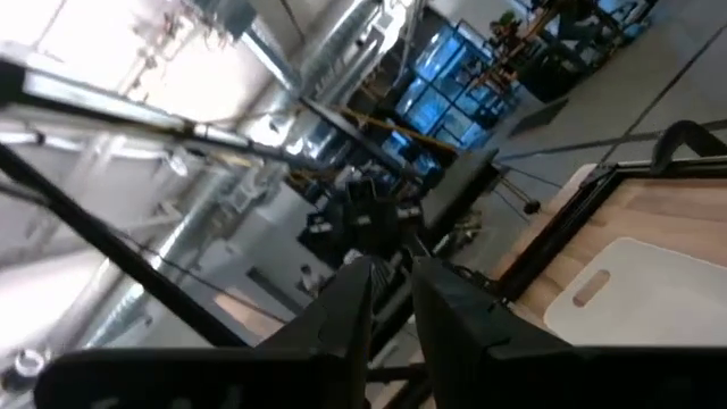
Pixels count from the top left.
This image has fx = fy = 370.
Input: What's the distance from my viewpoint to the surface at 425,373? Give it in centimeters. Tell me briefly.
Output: The surface at 425,373 is at a depth of 71.0 centimeters.
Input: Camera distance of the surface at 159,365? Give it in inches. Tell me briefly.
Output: In camera coordinates, the surface at 159,365 has a depth of 1.4 inches.
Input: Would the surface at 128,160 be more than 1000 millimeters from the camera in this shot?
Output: Yep.
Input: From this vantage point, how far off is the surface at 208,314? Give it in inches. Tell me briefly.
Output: From the viewpoint of this photo, the surface at 208,314 is 27.2 inches away.
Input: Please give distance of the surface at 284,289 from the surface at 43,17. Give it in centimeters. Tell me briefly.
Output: The surface at 284,289 and the surface at 43,17 are 405.8 centimeters apart.
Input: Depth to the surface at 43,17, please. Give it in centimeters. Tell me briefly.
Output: Looking through the camera, the surface at 43,17 is about 193.6 centimeters away.
